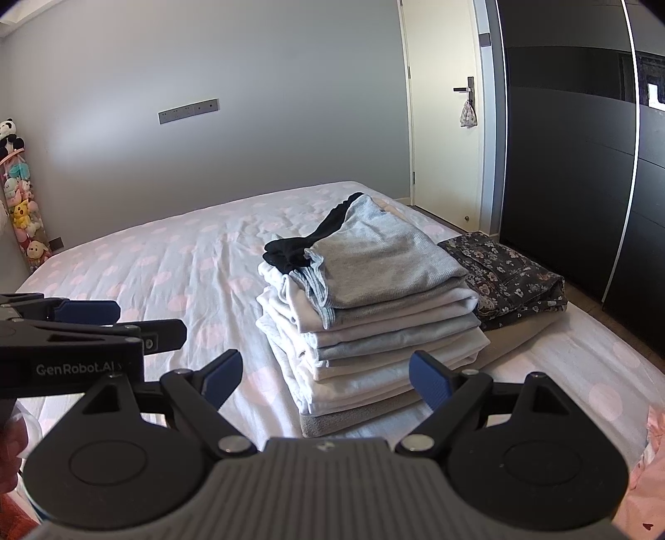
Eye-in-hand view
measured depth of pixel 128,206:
186.3 centimetres
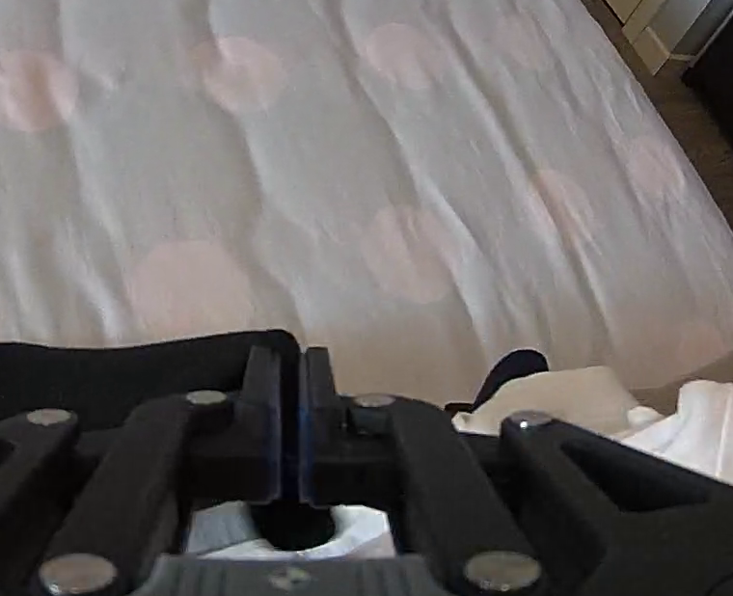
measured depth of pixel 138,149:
43.4 centimetres
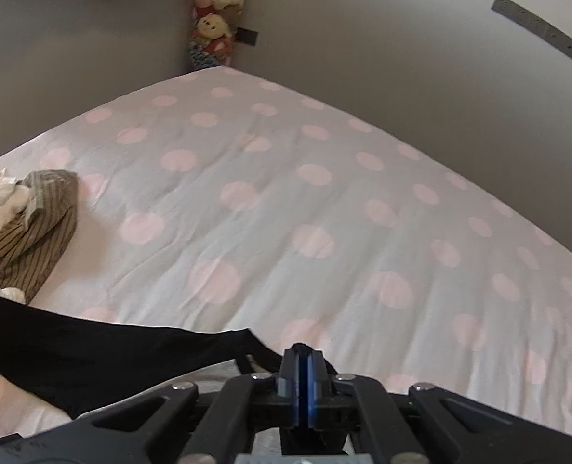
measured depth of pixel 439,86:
141.6 centimetres
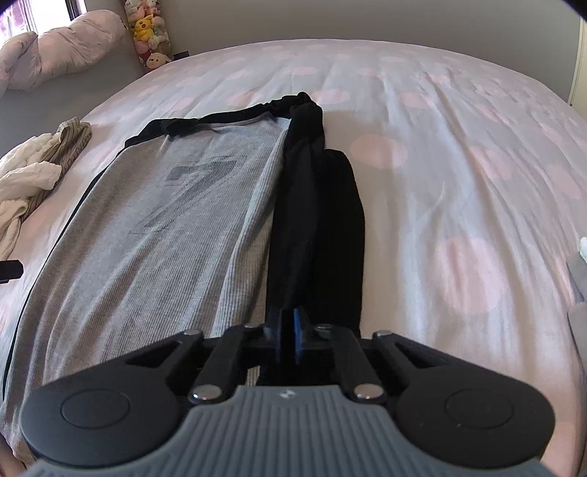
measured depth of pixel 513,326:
14.6 centimetres
